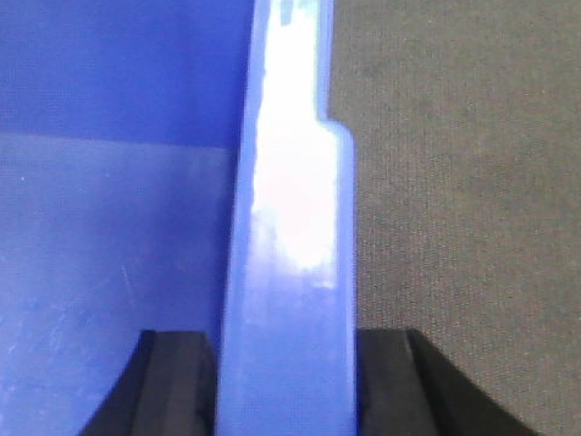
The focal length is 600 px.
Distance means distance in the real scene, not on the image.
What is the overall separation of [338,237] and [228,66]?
0.519 ft

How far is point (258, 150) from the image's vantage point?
11.5cm

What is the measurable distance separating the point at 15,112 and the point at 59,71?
0.05 m

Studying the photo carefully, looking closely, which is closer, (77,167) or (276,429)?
(276,429)

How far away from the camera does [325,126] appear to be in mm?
116

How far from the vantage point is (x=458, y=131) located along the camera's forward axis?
0.40 metres

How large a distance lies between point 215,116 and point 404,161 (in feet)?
0.48

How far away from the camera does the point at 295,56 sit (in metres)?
0.12

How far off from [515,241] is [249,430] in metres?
0.30

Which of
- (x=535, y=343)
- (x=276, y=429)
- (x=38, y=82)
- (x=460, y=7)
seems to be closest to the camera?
(x=276, y=429)

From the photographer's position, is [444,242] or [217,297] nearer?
[217,297]

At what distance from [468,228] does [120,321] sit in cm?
20.8

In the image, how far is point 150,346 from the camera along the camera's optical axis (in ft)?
0.34

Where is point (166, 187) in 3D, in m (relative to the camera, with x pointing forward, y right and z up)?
(0.301, -0.063, 0.015)

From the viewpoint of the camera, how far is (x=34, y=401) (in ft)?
0.84

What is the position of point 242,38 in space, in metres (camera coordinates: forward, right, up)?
(0.230, -0.019, 0.069)

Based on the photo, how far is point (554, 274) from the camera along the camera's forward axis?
13.90 inches

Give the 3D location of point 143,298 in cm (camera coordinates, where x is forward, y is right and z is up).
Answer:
(27.6, -6.8, -3.7)

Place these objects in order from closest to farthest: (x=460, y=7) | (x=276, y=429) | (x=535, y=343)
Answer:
1. (x=276, y=429)
2. (x=535, y=343)
3. (x=460, y=7)

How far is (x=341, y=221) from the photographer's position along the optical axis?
10.9 cm

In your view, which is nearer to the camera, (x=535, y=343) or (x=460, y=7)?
(x=535, y=343)

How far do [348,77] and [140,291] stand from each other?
0.21m

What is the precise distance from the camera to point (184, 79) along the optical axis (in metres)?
0.26
